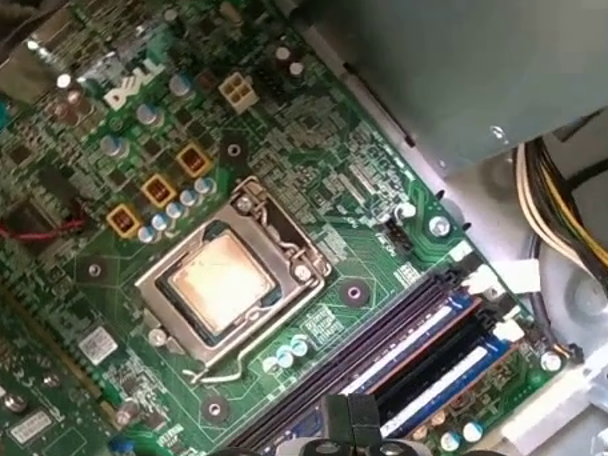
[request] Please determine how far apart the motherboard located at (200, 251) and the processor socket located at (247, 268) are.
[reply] 0.020 m
